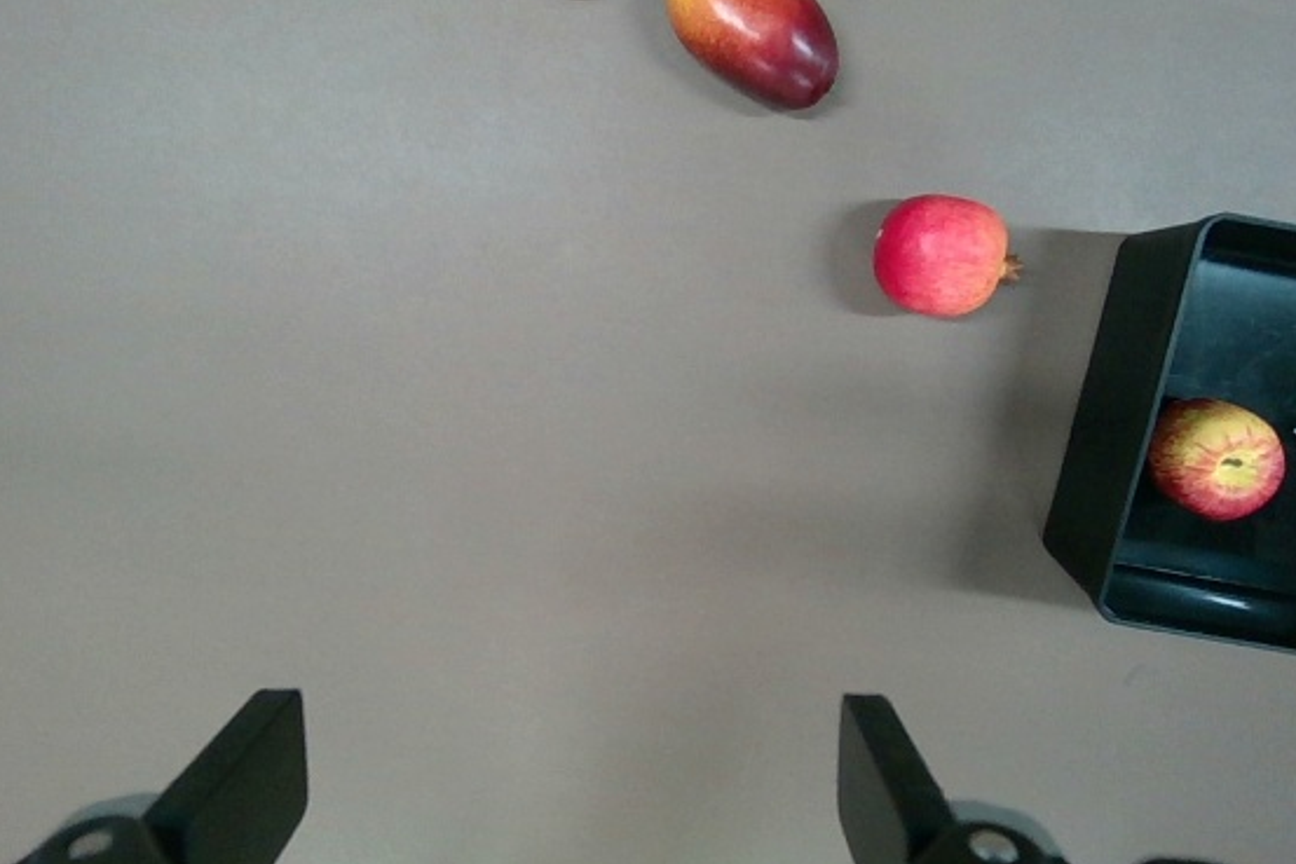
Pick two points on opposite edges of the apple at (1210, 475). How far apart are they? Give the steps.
Real size ≈ 7.0 cm
Opposite edges: (1196, 514), (1236, 406)
Size in pixels = √((1236 − 1196)² + (514 − 406)²) = 115 px
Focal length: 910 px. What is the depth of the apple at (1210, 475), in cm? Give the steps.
Distance from the camera = focal length × real size / size in pixels = 910 × 7.0 / 115 = 55.4 cm
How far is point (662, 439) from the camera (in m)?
0.62
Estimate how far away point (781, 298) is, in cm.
60.5
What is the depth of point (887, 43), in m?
0.58
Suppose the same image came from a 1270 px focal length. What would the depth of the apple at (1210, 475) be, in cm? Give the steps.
Distance from the camera = focal length × real size / size in pixels = 1270 × 7.0 / 115 = 77.3 cm
